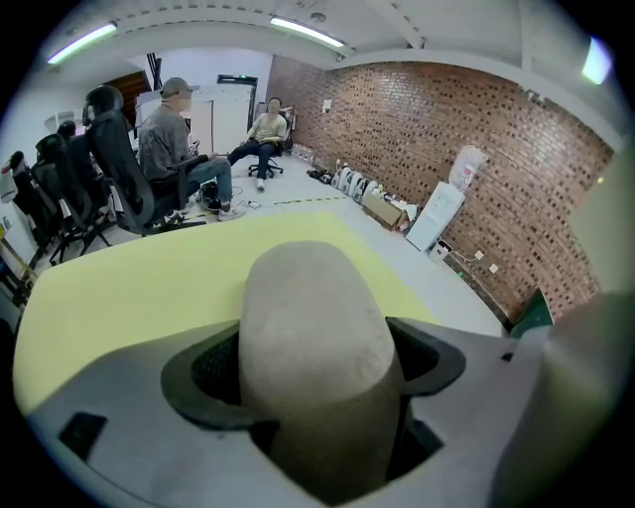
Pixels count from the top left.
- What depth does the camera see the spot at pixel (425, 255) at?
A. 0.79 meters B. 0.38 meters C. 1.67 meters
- C
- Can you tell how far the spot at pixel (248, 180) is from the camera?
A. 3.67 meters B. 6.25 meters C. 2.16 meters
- C
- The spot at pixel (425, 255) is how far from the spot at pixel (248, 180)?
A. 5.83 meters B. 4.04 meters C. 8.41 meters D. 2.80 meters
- D
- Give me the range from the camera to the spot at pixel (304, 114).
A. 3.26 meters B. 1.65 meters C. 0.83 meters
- A
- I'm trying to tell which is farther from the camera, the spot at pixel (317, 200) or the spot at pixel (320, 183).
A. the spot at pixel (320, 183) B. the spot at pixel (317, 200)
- A
